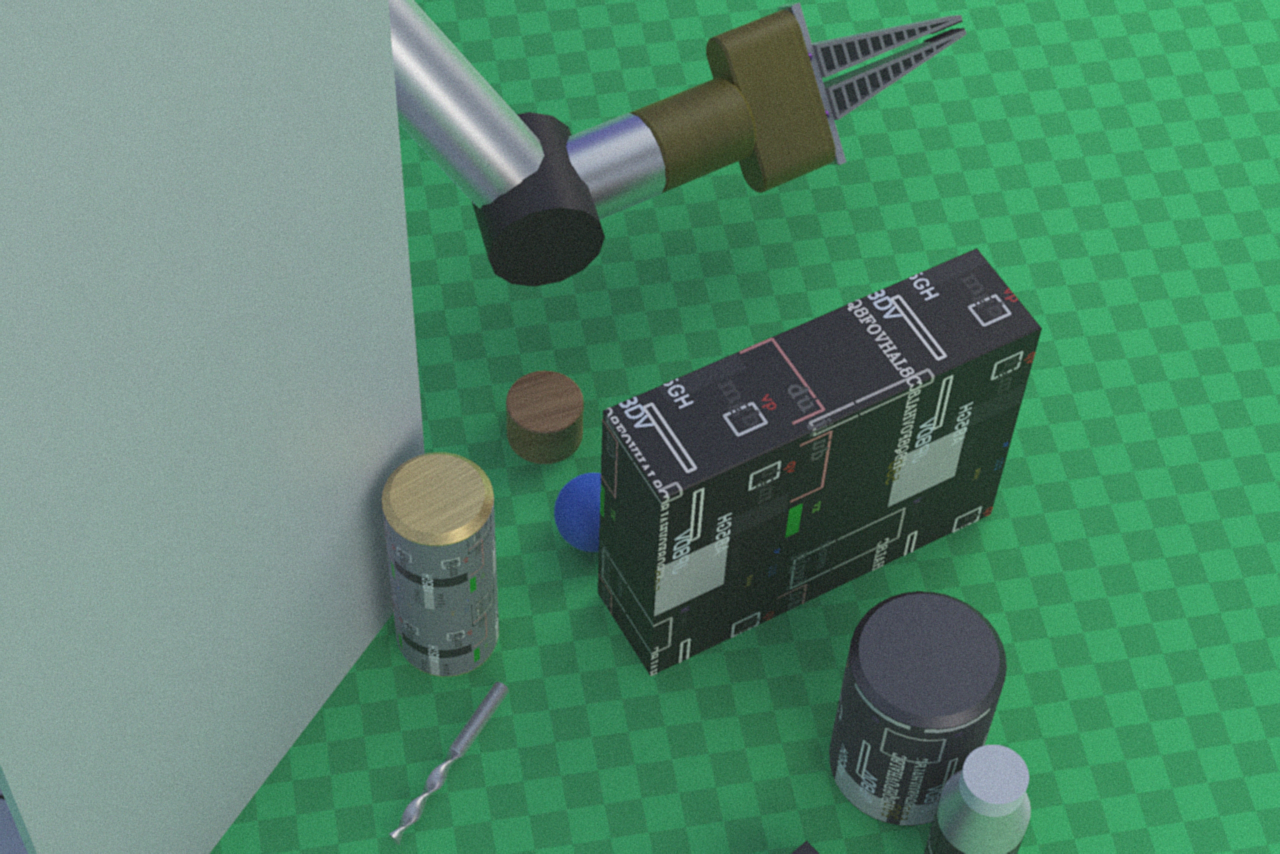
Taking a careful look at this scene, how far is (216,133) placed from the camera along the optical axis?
0.853 metres

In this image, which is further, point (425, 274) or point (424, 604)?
point (425, 274)

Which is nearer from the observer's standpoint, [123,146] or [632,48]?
[123,146]

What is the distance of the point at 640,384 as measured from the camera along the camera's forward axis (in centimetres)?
133.4

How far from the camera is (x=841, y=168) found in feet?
4.697

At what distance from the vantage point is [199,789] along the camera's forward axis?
1.115 meters

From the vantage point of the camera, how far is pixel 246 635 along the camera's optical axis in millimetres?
1083

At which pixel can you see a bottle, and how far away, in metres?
(983, 806), 1.077 metres

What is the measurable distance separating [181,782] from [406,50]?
14.90 inches

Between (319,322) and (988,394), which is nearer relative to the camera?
(319,322)

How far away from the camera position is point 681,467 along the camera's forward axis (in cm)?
110.1

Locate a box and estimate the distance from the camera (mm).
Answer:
(809, 458), 1134 mm

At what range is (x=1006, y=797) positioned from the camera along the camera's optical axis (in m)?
1.074

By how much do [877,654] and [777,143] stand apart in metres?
0.343

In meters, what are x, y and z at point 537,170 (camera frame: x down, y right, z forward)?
(-0.134, -0.054, 1.246)

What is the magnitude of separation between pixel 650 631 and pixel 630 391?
0.185 m

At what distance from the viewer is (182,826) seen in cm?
111.7

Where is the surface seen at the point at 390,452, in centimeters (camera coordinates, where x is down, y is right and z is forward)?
(1.2, -12.0, 114.0)

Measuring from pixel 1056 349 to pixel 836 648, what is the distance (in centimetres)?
24.0
